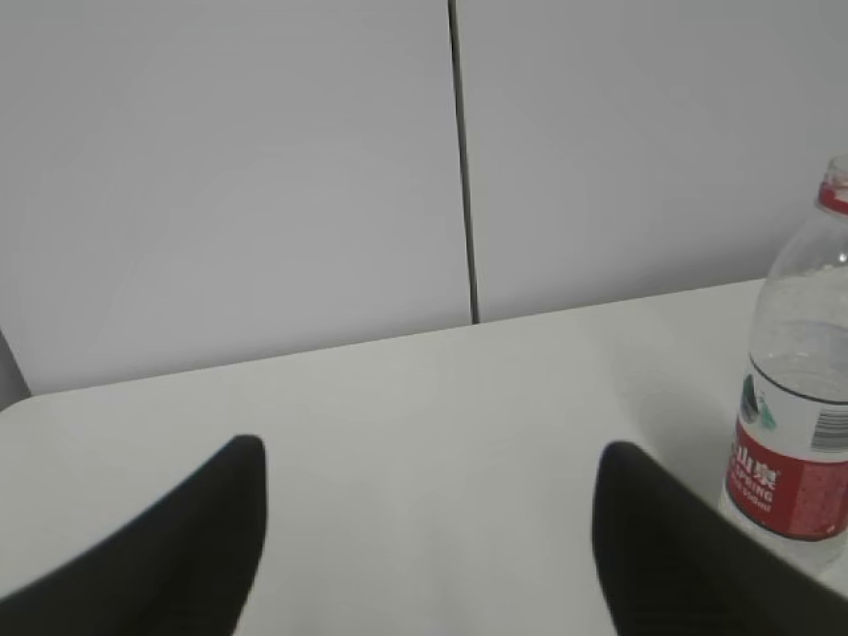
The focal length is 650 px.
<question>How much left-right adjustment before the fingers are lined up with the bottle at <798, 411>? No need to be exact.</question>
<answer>About 6 inches right, I think.</answer>
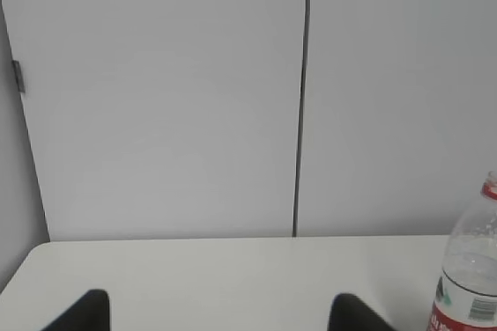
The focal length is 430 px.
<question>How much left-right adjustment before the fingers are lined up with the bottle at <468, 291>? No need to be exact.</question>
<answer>About 8 inches right, I think.</answer>
